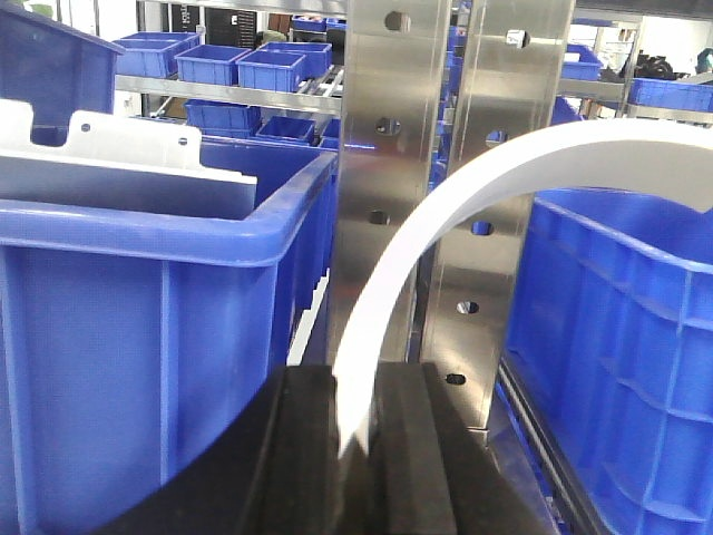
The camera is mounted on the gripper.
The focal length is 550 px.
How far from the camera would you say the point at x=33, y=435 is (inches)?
about 10.2in
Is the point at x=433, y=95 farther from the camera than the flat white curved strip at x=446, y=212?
yes
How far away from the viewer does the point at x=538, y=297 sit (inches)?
about 19.0in
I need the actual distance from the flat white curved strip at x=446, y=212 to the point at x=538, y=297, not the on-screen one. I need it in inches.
about 15.5in
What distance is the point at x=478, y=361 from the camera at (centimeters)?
about 32.9cm
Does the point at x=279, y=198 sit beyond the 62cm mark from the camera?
no
